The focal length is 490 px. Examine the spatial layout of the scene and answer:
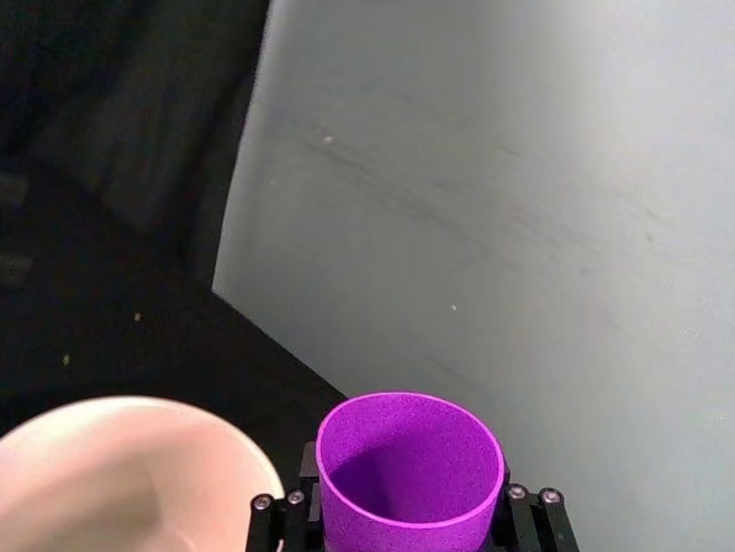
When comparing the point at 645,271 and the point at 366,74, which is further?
the point at 366,74

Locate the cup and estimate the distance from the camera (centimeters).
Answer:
[408,480], 16.3 centimeters

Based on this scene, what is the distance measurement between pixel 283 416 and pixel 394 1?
0.643 meters

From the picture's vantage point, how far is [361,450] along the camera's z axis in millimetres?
159

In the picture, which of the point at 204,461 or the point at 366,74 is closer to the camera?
the point at 204,461

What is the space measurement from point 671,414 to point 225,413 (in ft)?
1.776

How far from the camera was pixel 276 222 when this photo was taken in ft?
2.952

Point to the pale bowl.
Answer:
[96, 490]

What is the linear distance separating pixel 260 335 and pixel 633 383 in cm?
47.4

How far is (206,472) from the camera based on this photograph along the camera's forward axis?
27.4 centimetres

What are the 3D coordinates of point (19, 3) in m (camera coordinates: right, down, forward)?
(-0.477, -0.373, 0.663)

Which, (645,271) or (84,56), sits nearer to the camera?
(645,271)

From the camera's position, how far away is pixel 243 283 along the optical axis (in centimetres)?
96.1

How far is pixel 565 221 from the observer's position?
644 mm

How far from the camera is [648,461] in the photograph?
62.2cm

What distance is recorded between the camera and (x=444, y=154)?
0.722 m

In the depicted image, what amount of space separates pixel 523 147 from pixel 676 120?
17.9 centimetres

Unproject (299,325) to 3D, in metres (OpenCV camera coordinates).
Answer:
(-0.126, 0.091, 0.898)

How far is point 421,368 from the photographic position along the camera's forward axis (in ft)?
2.550
